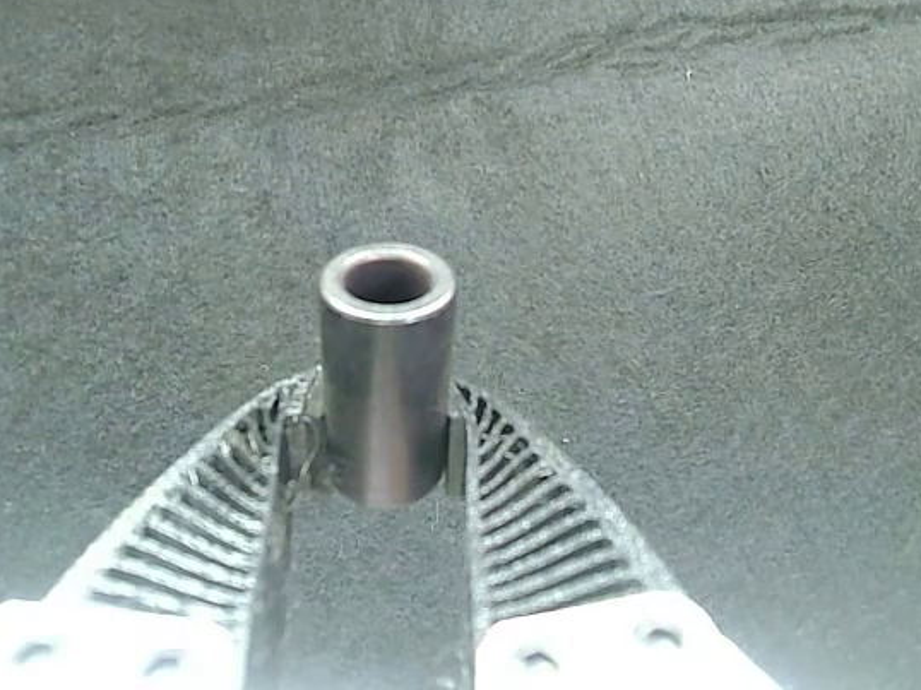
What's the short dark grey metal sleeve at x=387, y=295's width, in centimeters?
1.8 cm
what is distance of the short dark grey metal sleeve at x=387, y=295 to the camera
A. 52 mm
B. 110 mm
B
